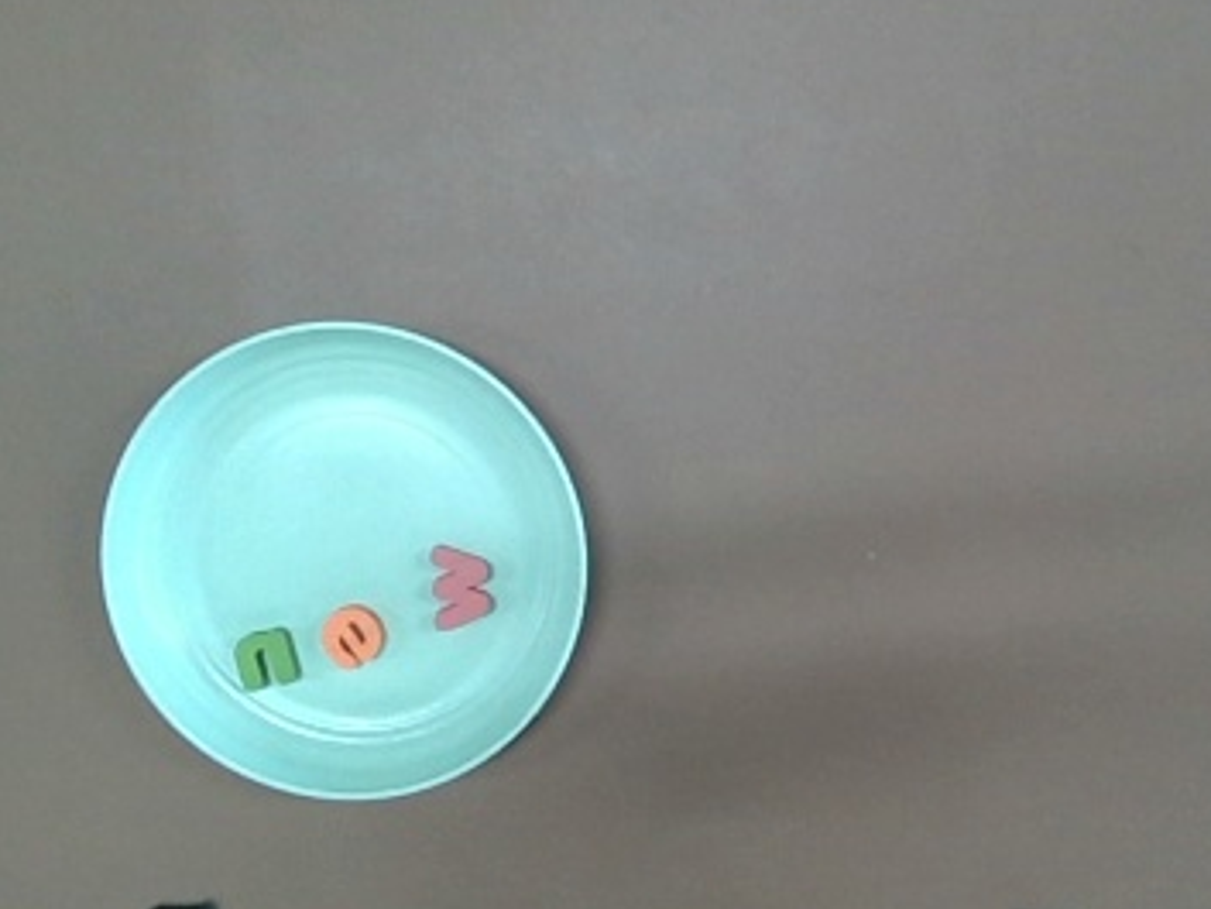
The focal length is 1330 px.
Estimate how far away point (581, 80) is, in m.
0.546
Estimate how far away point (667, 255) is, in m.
0.553
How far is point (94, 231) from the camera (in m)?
0.552
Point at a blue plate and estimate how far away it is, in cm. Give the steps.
Position in the image: (344, 523)
Endpoints: (104, 560), (584, 560)
Size in the image = 584 − 104 = 480 px
Physical size ≈ 19.8 cm
Distance from the camera = focal length × physical size / size in the image = 1330 × 19.8 / 480 = 54.9 cm
